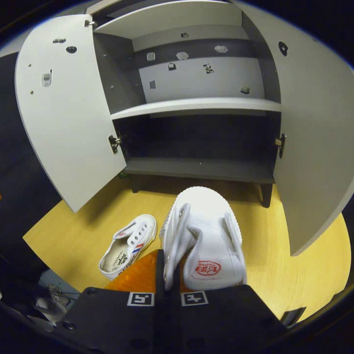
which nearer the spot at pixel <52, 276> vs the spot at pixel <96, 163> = The spot at pixel <96, 163>
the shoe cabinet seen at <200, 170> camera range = 43 centimeters
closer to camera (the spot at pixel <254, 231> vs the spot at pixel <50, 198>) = The spot at pixel <254, 231>
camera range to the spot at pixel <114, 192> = 60 centimeters
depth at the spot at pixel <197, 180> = 60 centimeters
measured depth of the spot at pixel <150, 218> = 40 centimeters
